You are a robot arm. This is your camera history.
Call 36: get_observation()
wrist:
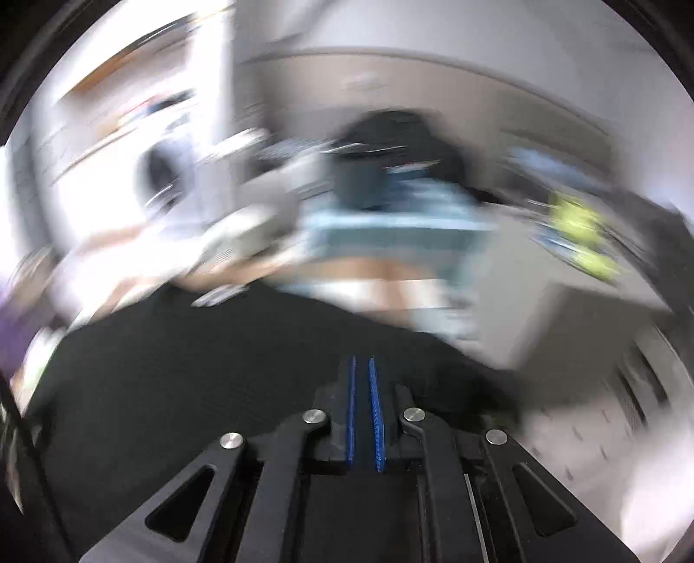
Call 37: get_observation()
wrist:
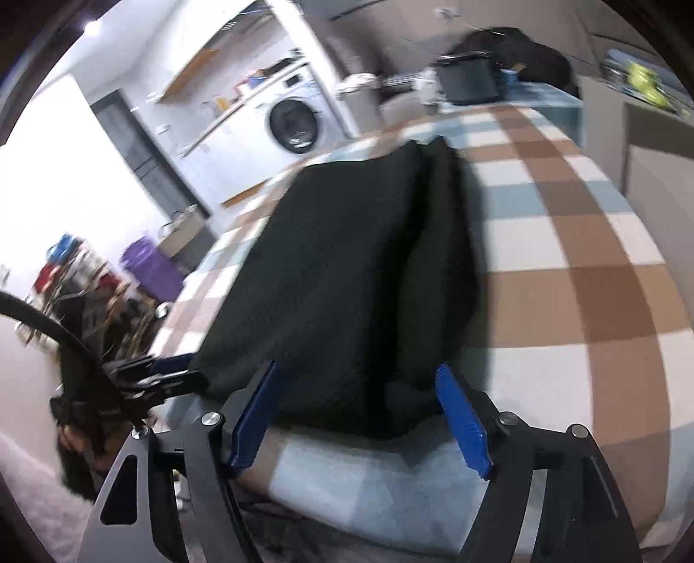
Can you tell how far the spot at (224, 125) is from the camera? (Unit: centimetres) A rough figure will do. 214 centimetres
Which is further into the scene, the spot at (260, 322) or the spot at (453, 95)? the spot at (453, 95)
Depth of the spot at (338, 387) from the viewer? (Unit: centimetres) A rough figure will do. 14 centimetres
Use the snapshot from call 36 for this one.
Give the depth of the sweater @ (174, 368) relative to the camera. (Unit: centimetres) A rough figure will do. 26 centimetres
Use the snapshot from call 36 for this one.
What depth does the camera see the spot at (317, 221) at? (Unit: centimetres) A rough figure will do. 85 centimetres
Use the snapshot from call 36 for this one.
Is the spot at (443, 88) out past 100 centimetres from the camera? yes
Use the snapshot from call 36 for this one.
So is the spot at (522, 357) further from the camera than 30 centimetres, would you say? yes
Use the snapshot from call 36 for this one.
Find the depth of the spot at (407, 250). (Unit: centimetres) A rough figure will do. 90 centimetres
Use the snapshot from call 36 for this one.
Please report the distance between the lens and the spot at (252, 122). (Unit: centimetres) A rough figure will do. 159 centimetres
